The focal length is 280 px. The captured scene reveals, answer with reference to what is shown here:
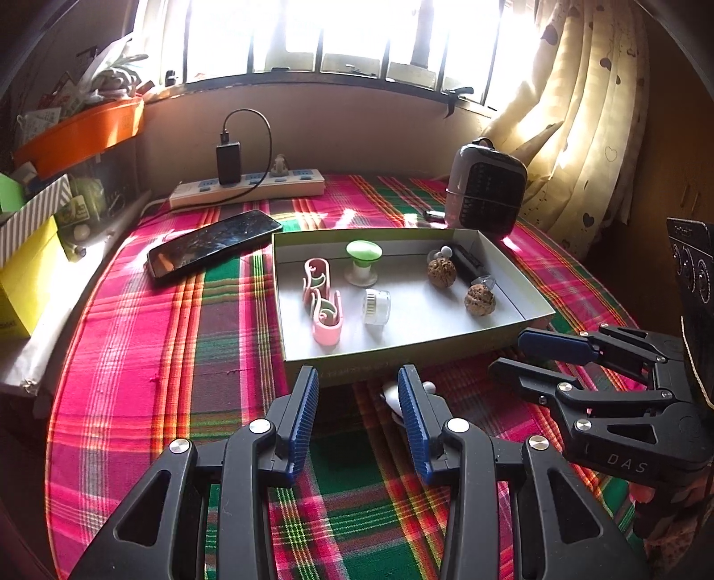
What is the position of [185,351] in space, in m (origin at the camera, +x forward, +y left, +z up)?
(0.181, 0.132, -0.037)

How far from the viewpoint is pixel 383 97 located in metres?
0.46

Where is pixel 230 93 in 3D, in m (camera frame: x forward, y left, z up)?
(0.378, 0.248, 0.410)

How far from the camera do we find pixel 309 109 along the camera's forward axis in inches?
17.53

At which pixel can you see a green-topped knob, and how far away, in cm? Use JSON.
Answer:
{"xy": [363, 261], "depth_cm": 23.8}

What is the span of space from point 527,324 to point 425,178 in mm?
504

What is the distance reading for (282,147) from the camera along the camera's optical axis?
484mm

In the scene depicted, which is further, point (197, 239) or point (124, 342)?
point (197, 239)

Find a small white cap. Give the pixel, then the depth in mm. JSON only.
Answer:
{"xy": [376, 306], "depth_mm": 205}

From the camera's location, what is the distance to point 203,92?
0.36m

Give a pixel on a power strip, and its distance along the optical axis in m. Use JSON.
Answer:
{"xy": [288, 189], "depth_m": 0.396}

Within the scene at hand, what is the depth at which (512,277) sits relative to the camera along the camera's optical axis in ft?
0.86

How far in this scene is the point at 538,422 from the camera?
0.546 feet

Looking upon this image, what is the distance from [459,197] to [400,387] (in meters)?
0.31

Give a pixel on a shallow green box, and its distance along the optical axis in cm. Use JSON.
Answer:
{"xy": [401, 357], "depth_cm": 17.3}

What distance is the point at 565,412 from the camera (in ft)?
0.29

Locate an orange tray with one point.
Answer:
[80, 133]

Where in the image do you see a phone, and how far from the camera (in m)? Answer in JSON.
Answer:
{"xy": [214, 243], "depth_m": 0.270}

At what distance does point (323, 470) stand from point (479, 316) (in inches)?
7.64

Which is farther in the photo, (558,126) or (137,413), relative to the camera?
(558,126)

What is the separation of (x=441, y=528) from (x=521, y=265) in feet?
1.13

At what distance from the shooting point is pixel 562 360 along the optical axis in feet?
0.47

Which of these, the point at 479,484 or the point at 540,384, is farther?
the point at 540,384
